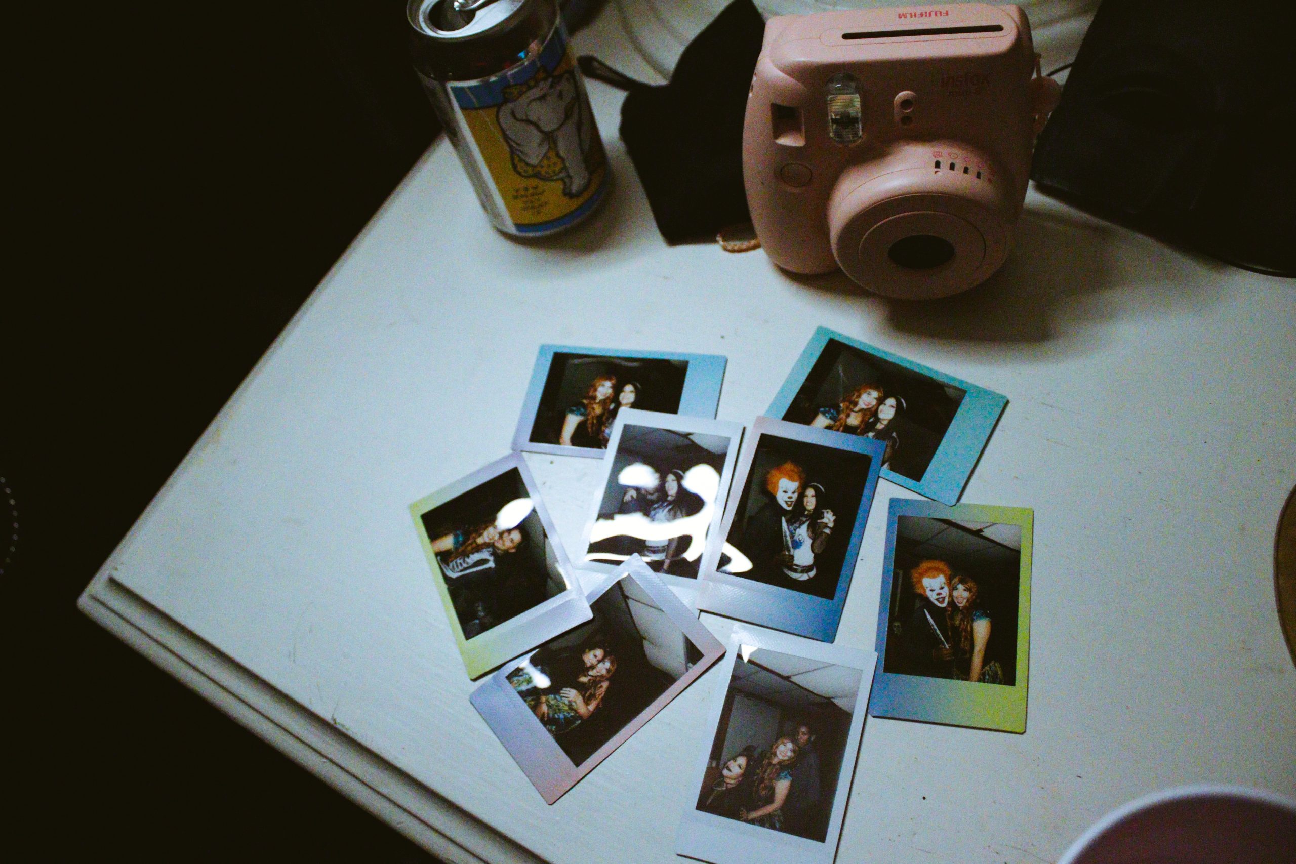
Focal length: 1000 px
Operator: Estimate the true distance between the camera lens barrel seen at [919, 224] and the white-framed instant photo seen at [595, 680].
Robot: The straight-line distance between the camera lens barrel seen at [919, 224] and the white-framed instant photo seen at [595, 680] is 20.6 cm.
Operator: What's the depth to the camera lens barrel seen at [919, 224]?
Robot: The camera lens barrel seen at [919, 224] appears at a camera distance of 37.0 cm.
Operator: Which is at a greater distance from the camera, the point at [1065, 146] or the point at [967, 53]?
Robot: Between the point at [1065, 146] and the point at [967, 53], the one lying at greater depth is the point at [1065, 146].
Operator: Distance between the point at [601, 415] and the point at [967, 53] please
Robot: The actual distance between the point at [601, 415] and the point at [967, 53] is close to 19.7 cm.
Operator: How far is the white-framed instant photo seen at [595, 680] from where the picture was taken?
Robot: The white-framed instant photo seen at [595, 680] has a depth from the camera of 36.7 cm.
